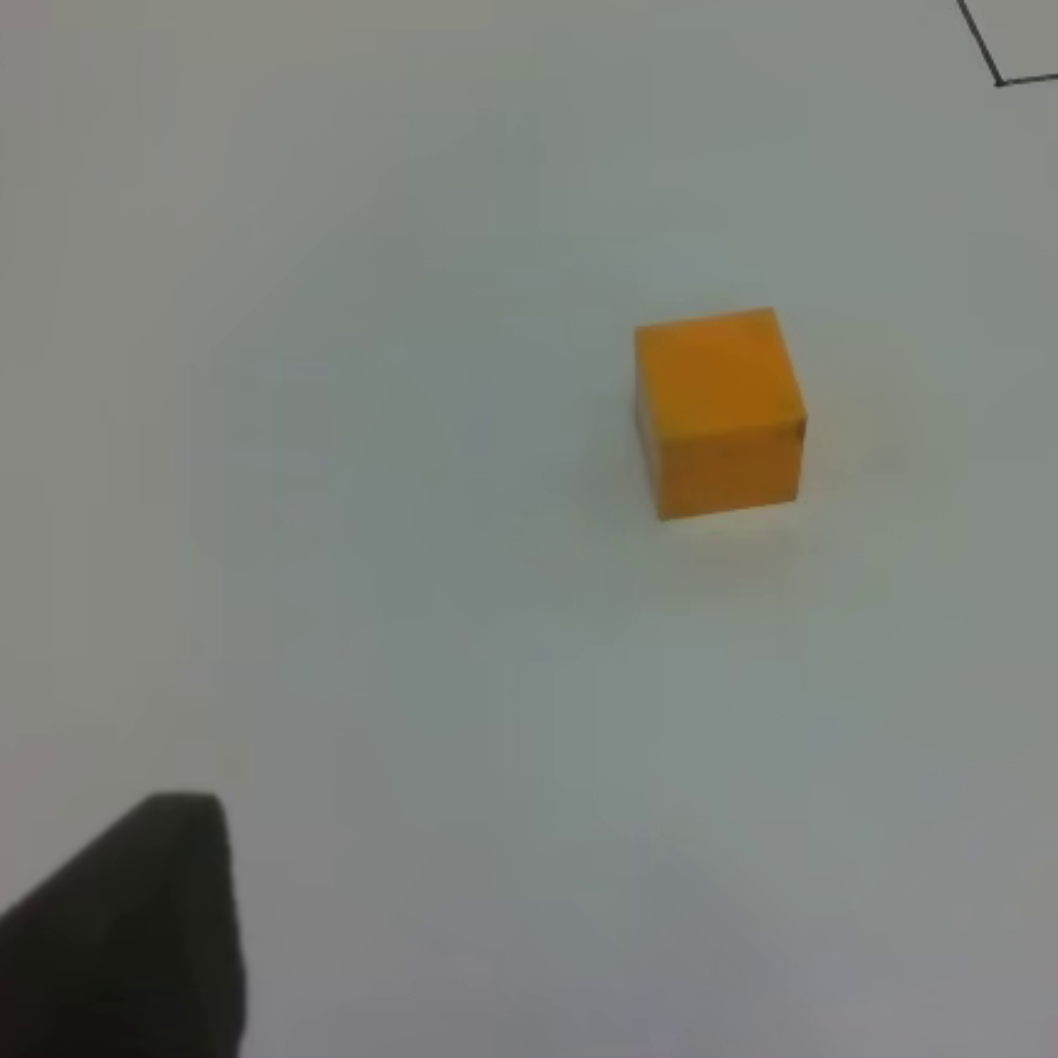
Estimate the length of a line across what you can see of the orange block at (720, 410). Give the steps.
Physical size ≈ 5.4 cm
Opposite edges: (706, 319), (735, 508)
Size in the image = √((735 - 706)² + (508 - 319)²) = 191 px
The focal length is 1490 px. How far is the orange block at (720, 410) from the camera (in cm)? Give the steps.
Depth = focal length × physical size / size in the image = 1490 × 5.4 / 191 = 42.1 cm
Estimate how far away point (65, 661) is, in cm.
40.1
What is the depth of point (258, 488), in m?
0.44
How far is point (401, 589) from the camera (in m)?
0.41
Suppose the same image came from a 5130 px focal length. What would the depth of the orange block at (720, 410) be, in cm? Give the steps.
Depth = focal length × physical size / size in the image = 5130 × 5.4 / 191 = 145.0 cm
